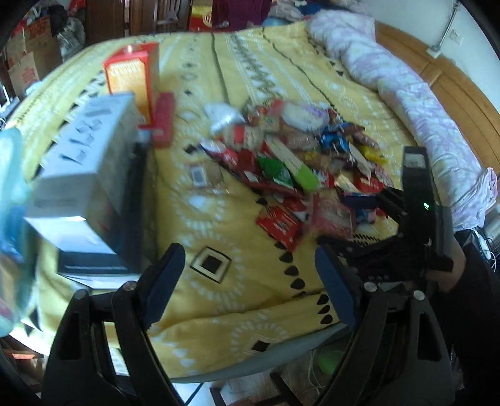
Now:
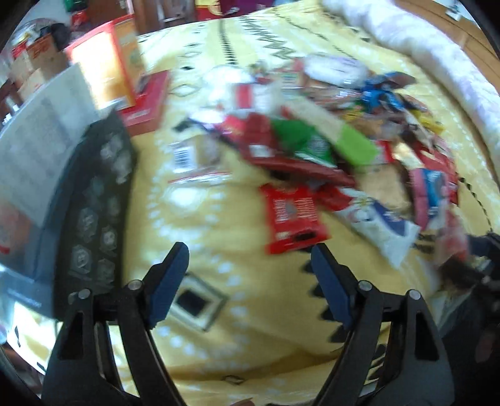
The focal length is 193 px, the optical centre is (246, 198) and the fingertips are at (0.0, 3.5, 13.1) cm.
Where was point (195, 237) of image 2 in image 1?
[209, 227]
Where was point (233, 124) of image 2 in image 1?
[230, 155]
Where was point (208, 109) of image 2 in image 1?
[212, 140]
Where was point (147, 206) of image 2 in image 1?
[172, 205]
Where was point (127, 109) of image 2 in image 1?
[143, 126]
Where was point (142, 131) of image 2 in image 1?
[159, 146]
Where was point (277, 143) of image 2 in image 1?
[259, 172]
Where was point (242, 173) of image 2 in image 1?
[237, 189]
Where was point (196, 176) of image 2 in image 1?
[205, 188]
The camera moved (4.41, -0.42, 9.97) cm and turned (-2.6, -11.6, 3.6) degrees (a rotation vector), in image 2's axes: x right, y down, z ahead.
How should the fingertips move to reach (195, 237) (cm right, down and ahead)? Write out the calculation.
In image 1: (209, 227)
Lens distortion: small
With the camera's turn undone = (209, 227) rotated by (2.6, 11.6, -3.6) degrees = (250, 219)
Disparity in x = 250 - 195 = 55 px
Pixels from centre = 250 - 246 = 4 px
Depth = (focal length × move right - pixels from centre × move ahead) / disparity = (193 × 4.41 - 4 × 9.97) / 55 = (851.13 - 39.88) / 55 = 811.25 / 55 = 14.8 cm
Right of the camera ≈ -4.1 cm
Down from the camera ≈ 3.1 cm
Offset = (right, down, depth) - fingertips = (-4.1, 3.1, 14.8) - (0.0, 3.5, 13.1) = (-4.1, -0.4, 1.7) cm
Between the fingers? no
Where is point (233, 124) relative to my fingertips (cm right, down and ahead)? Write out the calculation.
In image 1: (230, 155)
Lens distortion: small
With the camera's turn undone = (230, 155) rotated by (2.6, 11.6, -3.6) degrees = (266, 145)
Disparity in x = 266 - 233 = 33 px
Pixels from centre = 266 - 246 = 20 px
Depth = (focal length × move right - pixels from centre × move ahead) / disparity = (193 × 4.41 - 20 × 9.97) / 33 = (851.13 - 199.4) / 33 = 651.73 / 33 = 19.7 cm
Right of the camera ≈ -1.5 cm
Down from the camera ≈ -8.1 cm
Offset = (right, down, depth) - fingertips = (-1.5, -8.1, 19.7) - (0.0, 3.5, 13.1) = (-1.5, -11.6, 6.6) cm
Between the fingers? no
